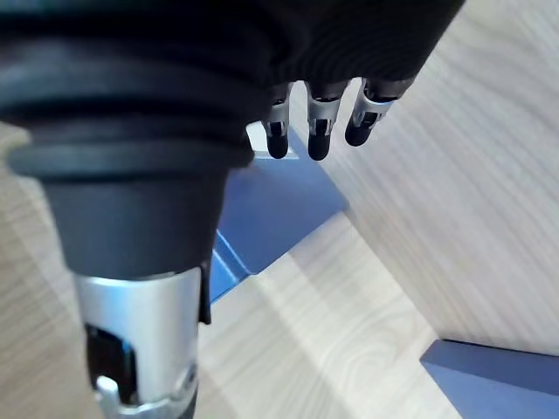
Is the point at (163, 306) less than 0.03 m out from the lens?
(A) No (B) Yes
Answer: A
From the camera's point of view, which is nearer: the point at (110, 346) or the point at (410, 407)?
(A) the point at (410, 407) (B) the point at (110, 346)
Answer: B
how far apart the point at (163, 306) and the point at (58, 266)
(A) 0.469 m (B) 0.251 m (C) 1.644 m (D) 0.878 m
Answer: B
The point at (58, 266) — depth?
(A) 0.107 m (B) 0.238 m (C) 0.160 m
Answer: B
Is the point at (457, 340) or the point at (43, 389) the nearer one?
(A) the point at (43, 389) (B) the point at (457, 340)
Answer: A
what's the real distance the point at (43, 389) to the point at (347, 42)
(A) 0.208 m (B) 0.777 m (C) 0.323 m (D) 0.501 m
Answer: C
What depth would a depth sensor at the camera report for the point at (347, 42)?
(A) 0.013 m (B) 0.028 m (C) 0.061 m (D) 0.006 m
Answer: C
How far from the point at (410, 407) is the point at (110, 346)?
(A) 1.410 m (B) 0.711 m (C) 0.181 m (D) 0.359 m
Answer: D
